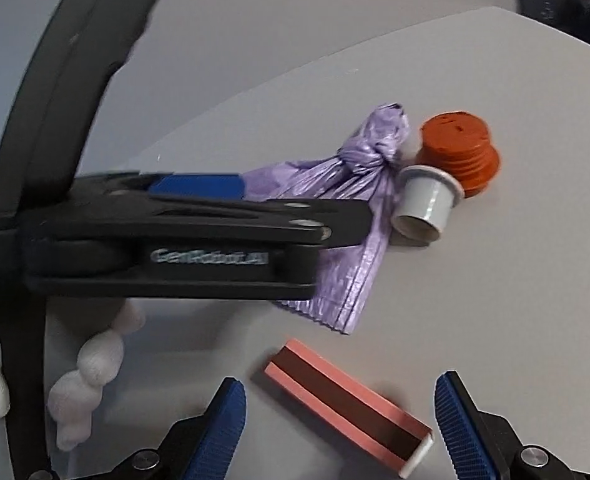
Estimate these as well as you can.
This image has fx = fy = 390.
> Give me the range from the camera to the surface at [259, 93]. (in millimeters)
355 mm
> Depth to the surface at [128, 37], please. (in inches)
3.6 in
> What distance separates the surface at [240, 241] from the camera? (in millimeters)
94 mm
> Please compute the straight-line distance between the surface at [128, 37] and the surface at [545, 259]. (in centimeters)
18.0 cm
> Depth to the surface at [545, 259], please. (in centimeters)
14.5 cm
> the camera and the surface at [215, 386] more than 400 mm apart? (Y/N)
N
